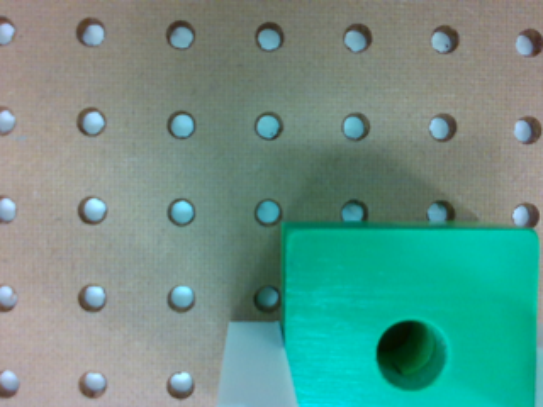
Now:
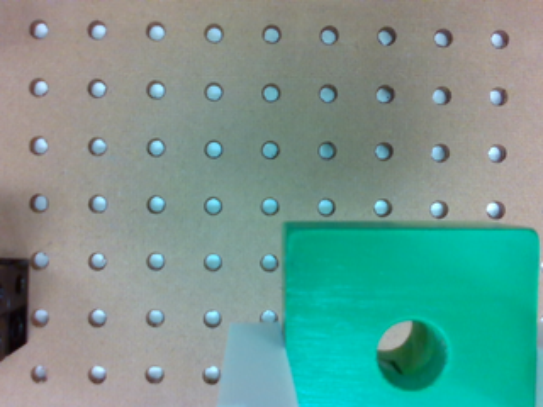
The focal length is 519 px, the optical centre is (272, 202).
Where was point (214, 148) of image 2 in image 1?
[182, 123]
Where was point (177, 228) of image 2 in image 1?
[125, 246]
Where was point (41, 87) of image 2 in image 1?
out of view
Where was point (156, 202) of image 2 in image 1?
[93, 207]
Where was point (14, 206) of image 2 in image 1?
out of view
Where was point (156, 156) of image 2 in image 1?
[93, 136]
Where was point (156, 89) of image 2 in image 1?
[92, 31]
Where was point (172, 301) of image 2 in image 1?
[118, 358]
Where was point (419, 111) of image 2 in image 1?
[498, 65]
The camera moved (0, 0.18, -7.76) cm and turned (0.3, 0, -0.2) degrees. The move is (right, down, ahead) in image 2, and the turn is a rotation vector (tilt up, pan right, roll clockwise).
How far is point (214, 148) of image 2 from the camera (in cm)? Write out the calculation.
Match in image 1: (182, 123)
Lens distortion: small
Corrected for the turn = (182, 123) rotated by (-0.3, 0, 0.2) degrees = (182, 125)
Disparity in x = 182 - 214 = -32 px
Pixels from centre = 182 - 272 = -90 px
Depth = (focal length × move right - pixels from centre × move ahead) / disparity = (519 × 0 - (-90) × (-7.76)) / (-32) = (0 - 698.4) / (-32) = -698.4 / (-32) = 21.8 cm
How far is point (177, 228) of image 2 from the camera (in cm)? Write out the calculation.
Match in image 1: (125, 246)
Lens distortion: small
Corrected for the turn = (125, 246) rotated by (-0.3, 0, 0.2) degrees = (125, 248)
Disparity in x = 125 - 177 = -52 px
Pixels from centre = 125 - 272 = -147 px
Depth = (focal length × move right - pixels from centre × move ahead) / disparity = (519 × 0 - (-147) × (-7.76)) / (-52) = (0 - 1140.72) / (-52) = -1140.72 / (-52) = 21.9 cm
